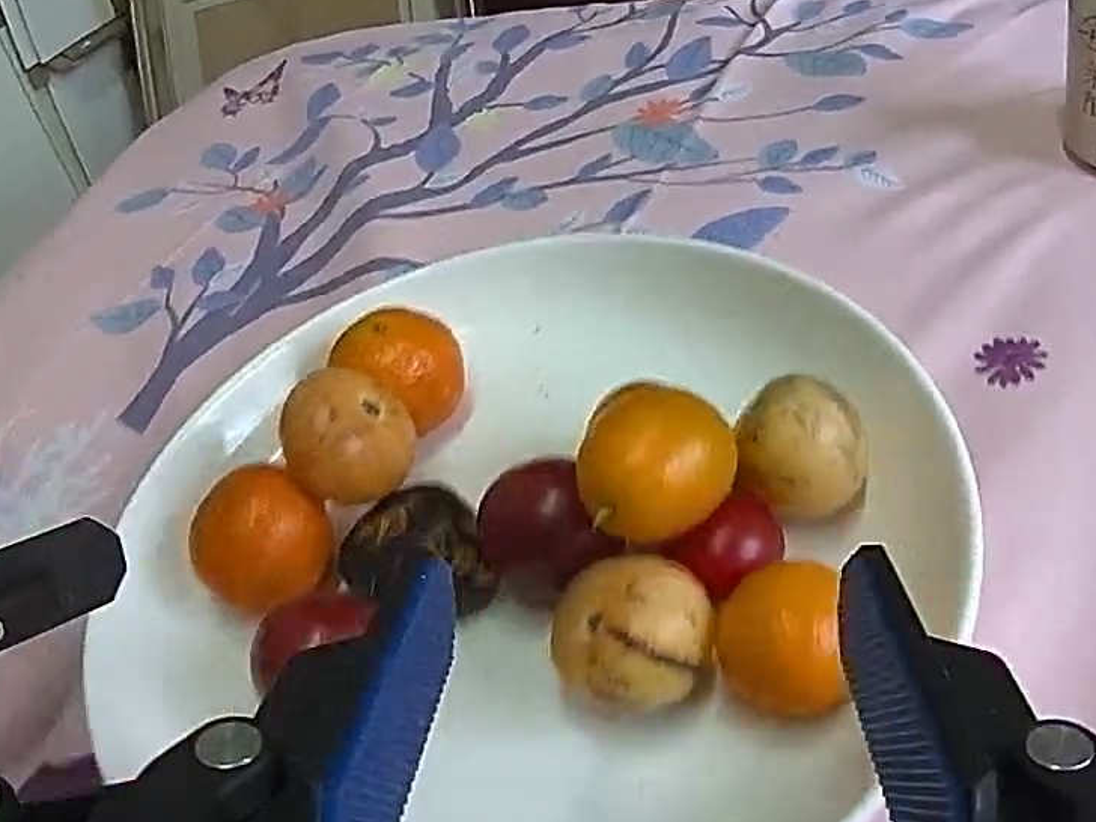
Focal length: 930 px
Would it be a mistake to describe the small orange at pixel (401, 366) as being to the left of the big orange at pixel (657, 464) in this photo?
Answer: no
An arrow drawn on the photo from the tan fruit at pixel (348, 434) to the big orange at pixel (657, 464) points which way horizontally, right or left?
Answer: right
